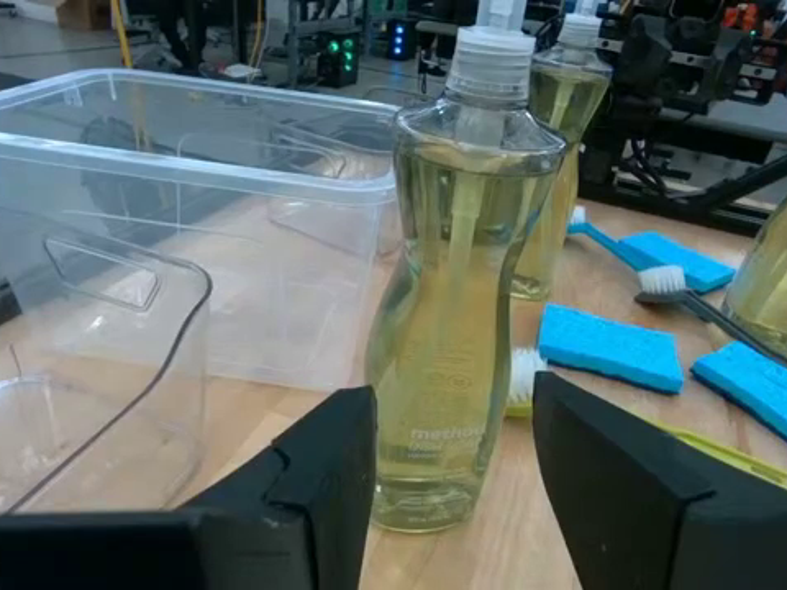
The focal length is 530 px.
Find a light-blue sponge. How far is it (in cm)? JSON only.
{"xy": [597, 344], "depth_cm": 39.7}
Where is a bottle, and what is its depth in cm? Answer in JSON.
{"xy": [477, 154], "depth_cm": 17.1}
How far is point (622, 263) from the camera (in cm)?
55.9
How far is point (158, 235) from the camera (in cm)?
29.3
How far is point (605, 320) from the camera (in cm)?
42.6
